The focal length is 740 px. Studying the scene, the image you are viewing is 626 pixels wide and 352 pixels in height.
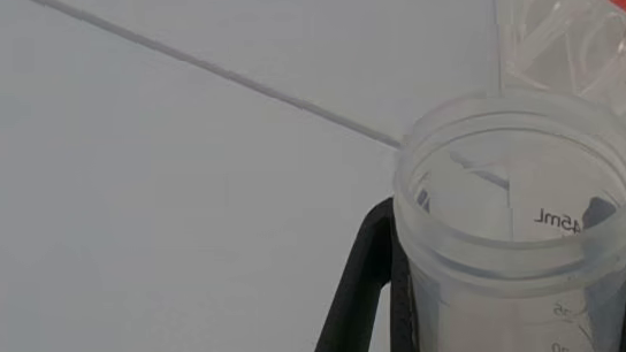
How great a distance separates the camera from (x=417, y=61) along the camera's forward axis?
45.4cm

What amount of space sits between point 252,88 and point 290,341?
133 mm

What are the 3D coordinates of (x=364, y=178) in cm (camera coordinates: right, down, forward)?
(2.8, 0.2, 39.8)

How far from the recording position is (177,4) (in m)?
0.386

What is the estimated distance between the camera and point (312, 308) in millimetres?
347

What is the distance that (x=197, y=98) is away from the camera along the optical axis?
372 millimetres

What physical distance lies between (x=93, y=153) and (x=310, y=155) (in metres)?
0.104

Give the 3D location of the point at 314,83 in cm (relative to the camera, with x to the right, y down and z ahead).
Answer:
(0.3, -4.9, 40.8)

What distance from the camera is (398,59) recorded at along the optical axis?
17.61 inches

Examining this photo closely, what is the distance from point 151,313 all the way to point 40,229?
53 mm

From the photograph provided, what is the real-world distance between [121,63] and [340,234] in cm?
12.7

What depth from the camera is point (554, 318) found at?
0.094 meters

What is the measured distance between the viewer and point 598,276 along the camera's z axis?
3.66 inches

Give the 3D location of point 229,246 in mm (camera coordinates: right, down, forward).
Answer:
(-36, 32, 343)

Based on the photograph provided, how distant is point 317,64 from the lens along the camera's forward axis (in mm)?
415

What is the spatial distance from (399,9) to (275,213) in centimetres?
17.7

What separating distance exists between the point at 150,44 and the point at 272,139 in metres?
0.070

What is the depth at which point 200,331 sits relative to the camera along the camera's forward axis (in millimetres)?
318
